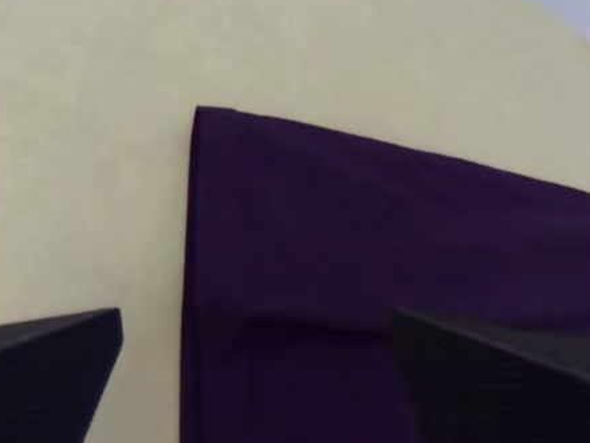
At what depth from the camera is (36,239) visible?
18.3 centimetres

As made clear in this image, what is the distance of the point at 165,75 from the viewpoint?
23.1cm

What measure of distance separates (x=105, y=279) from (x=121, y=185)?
45 millimetres

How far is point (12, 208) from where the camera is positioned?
0.598ft

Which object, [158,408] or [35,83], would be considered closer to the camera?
[158,408]

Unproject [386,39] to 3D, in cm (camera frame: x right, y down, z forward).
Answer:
(6.6, -12.5, 30.1)

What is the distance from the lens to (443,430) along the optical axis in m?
0.084

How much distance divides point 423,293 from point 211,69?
16.8 cm

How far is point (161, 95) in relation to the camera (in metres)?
0.226

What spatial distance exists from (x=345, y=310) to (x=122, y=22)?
198 millimetres

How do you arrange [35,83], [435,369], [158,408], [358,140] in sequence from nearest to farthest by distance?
[435,369] → [158,408] → [35,83] → [358,140]

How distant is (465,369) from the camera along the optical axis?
0.257 ft

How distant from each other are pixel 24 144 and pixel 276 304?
0.471ft

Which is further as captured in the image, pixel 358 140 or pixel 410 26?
pixel 410 26

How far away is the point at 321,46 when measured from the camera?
0.276 metres

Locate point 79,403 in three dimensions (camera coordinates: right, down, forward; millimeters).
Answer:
(-43, 38, 82)

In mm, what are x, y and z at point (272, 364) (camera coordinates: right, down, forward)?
(-9, 65, 203)

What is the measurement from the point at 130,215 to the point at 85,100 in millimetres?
67

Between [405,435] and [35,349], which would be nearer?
[35,349]

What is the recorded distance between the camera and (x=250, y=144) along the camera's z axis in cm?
23.4

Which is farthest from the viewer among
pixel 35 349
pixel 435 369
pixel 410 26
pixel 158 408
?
pixel 410 26

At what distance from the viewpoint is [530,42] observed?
0.382 meters

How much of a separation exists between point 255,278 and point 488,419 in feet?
0.501
